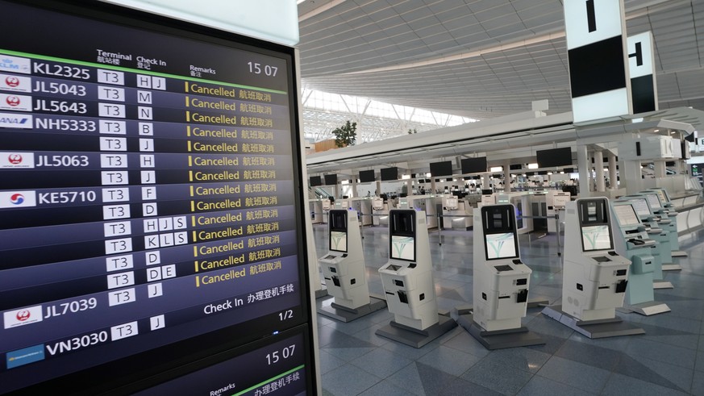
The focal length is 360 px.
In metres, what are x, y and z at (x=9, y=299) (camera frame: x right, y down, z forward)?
(-0.75, 0.22, 0.78)

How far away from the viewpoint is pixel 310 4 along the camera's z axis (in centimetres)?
1247

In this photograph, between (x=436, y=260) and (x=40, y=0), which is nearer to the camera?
(x=40, y=0)

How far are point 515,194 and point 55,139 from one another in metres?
14.1

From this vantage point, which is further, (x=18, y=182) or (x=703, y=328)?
(x=703, y=328)

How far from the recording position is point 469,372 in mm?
3758

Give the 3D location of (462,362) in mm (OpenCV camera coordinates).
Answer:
(1237, 1841, 3977)

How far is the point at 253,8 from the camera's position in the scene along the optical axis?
118cm

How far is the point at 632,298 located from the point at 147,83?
6.62 m

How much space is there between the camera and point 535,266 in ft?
26.6

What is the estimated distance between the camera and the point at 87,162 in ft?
3.02

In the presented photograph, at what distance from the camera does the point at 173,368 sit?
39.5 inches

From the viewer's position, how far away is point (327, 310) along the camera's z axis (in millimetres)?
5902

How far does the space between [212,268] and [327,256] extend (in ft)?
16.8

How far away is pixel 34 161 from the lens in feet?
2.76

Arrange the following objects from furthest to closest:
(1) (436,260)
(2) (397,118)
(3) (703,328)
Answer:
(2) (397,118), (1) (436,260), (3) (703,328)

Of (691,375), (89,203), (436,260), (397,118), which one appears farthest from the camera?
(397,118)

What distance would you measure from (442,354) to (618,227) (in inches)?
135

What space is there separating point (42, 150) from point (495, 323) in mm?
4808

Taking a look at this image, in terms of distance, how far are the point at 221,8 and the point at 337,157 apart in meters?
16.1

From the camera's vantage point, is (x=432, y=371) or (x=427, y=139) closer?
(x=432, y=371)

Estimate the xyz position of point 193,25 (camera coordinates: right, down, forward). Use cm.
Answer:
(-49, -53, 108)

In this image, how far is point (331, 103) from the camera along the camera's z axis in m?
41.6
